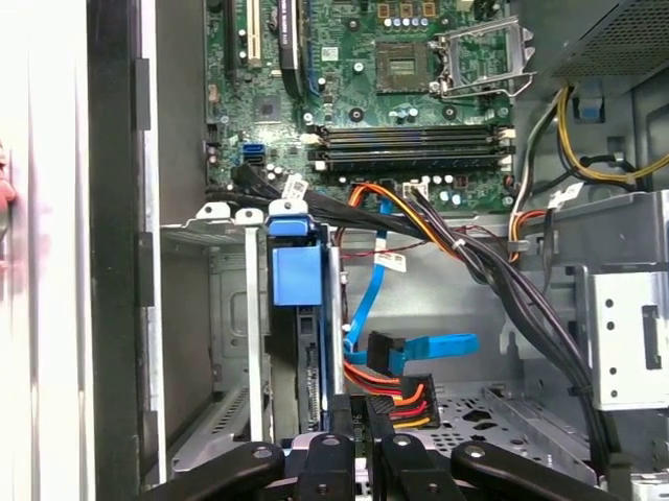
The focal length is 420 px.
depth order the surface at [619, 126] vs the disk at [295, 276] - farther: the surface at [619, 126]
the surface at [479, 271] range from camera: 269 millimetres
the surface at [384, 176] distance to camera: 325 millimetres
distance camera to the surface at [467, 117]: 333 millimetres
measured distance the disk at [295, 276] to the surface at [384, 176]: 165 millimetres
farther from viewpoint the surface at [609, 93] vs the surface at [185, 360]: the surface at [609, 93]
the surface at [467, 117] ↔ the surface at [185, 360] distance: 278 millimetres
